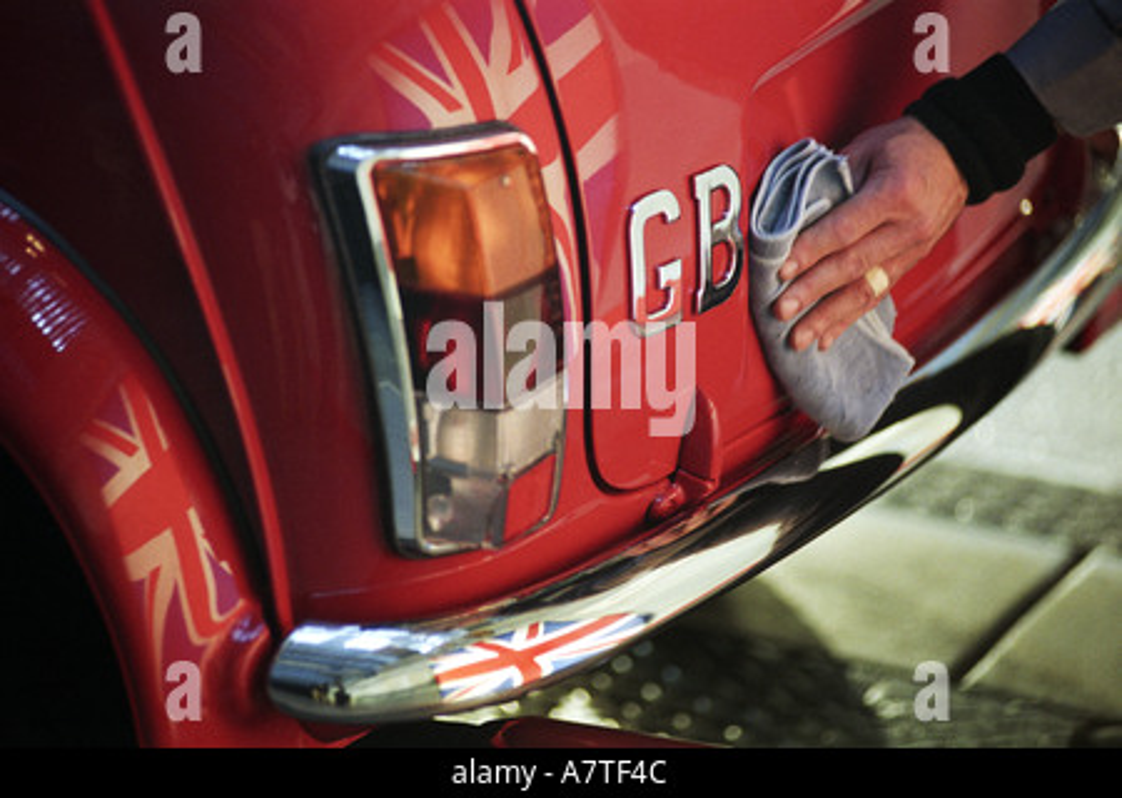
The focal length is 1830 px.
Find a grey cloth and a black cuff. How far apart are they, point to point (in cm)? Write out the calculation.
Grey cloth: at (858, 347), depth ≈ 104.9 cm
Black cuff: at (986, 125), depth ≈ 105.6 cm
Offset in the image plane ≈ 14.8 cm
Depth offset = 105.6 - 104.9 = 0.7 cm
Distance = √(offset in the image plane² + depth offset²) = √(14.8² + 0.7²) = 14.8 cm
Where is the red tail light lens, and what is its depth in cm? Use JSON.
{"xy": [457, 327], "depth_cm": 85.0}
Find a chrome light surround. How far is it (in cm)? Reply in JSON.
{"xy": [392, 362], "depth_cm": 84.8}
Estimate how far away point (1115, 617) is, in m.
1.33
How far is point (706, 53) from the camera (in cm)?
92.3
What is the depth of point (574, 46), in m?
0.87
